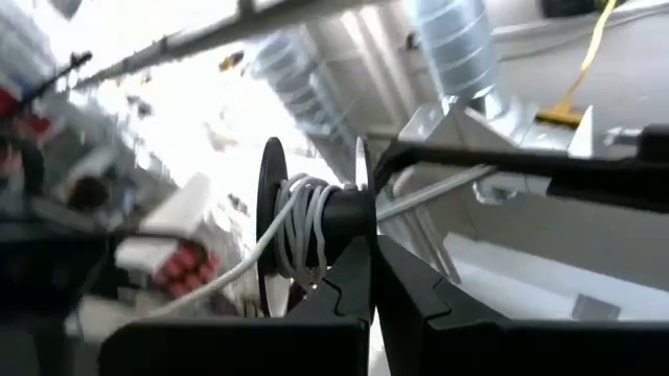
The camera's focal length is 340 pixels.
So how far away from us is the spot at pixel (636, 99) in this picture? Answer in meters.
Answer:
About 1.658 m.
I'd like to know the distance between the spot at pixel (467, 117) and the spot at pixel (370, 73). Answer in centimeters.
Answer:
About 112.9 cm.
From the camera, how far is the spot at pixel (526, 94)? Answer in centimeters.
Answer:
About 197.1 cm.
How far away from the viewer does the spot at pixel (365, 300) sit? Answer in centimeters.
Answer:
About 6.4 cm.
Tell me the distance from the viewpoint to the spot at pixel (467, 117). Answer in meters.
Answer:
About 1.738 m.
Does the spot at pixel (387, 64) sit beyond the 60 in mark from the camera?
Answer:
Yes.
